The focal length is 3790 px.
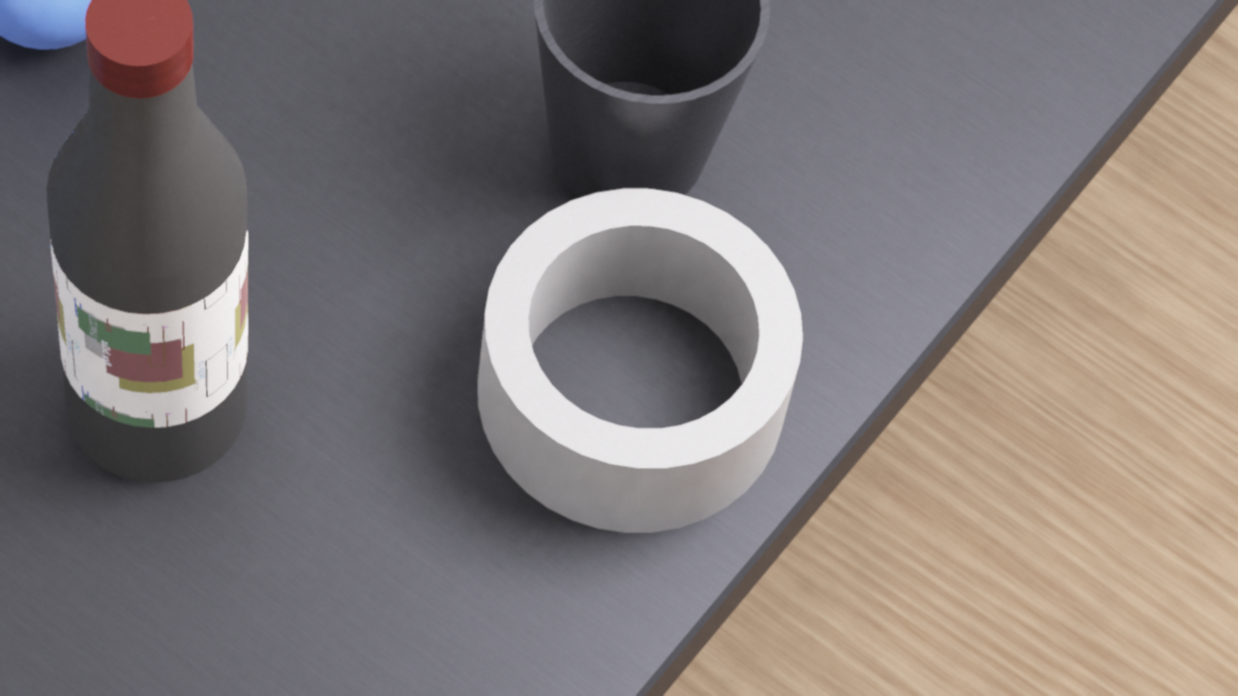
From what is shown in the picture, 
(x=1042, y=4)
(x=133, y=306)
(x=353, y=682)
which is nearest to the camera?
(x=133, y=306)

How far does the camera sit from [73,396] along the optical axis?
1225 millimetres

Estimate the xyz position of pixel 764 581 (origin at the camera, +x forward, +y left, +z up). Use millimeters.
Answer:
(2028, -78, -125)

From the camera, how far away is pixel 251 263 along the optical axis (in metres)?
1.291

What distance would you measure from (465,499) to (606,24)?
17.6 centimetres

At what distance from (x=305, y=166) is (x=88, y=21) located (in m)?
0.257

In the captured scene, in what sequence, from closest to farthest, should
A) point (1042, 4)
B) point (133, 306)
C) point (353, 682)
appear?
1. point (133, 306)
2. point (353, 682)
3. point (1042, 4)

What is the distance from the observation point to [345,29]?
1.339m

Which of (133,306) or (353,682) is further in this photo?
(353,682)

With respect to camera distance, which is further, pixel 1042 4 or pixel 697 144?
pixel 1042 4

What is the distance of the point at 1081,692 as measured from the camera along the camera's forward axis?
2.013 m

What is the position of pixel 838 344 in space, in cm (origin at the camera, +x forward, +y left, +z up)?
(129.5, -7.5, 0.1)

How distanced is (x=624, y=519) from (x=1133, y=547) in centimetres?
85.8

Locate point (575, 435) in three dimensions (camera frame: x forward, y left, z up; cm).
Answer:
(121.6, 1.4, -2.8)

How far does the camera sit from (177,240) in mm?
1121

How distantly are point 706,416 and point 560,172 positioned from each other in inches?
5.18

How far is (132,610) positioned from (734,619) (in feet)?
2.695

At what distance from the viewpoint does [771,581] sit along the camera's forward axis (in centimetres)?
202.8

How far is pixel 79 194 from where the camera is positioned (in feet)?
3.665

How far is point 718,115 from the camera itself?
1259 mm

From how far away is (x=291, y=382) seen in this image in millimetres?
1271
